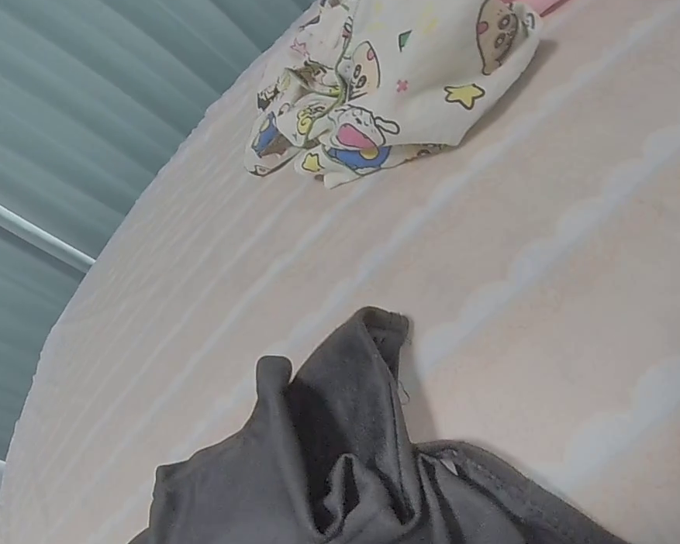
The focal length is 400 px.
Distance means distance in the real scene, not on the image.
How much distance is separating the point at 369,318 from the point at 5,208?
1800mm

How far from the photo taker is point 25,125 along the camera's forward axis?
1264 mm

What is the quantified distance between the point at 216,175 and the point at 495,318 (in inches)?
21.71

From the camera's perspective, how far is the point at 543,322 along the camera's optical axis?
14.9 cm

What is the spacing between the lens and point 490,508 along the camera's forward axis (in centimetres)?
11.1

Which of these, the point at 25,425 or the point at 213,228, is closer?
the point at 213,228

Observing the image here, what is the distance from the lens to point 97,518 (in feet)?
1.014

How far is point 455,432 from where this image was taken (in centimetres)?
14.5

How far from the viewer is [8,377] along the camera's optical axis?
5.413 ft

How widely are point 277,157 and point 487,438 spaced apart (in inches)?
14.23

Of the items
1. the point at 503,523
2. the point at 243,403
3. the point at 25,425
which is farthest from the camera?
the point at 25,425

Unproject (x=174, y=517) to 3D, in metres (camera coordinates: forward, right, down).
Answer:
(0.197, -0.101, 0.140)

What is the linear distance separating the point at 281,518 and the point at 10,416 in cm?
248.2

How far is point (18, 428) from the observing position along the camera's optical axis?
0.986m

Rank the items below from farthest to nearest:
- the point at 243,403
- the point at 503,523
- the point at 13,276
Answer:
the point at 13,276 → the point at 243,403 → the point at 503,523

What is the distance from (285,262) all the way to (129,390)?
0.835 feet

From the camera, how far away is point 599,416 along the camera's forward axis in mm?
114

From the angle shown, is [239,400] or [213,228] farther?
[213,228]

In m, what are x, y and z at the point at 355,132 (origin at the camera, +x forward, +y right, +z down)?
(0.261, 0.010, -0.090)

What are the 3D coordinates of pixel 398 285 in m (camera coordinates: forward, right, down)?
(0.214, 0.031, 0.007)

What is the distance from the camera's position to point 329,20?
0.359 meters

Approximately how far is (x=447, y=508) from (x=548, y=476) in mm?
37

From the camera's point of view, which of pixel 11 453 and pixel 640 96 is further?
pixel 11 453
